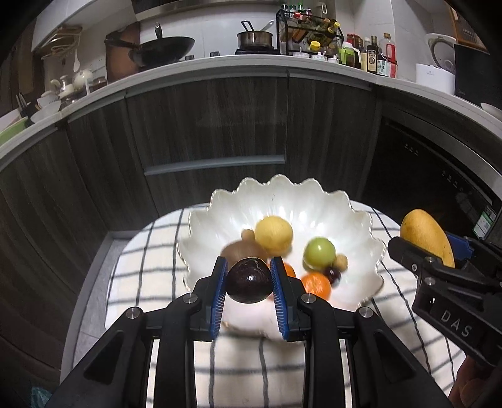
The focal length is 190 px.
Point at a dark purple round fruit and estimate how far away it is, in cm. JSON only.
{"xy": [249, 280], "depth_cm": 10.2}
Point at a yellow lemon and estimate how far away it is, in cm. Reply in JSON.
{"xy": [274, 234], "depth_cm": 26.8}
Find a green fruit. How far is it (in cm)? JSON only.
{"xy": [319, 253], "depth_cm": 24.4}
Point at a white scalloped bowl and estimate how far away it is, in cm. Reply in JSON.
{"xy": [220, 213], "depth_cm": 32.4}
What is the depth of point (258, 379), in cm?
16.1
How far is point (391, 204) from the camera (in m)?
0.62
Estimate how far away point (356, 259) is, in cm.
25.4
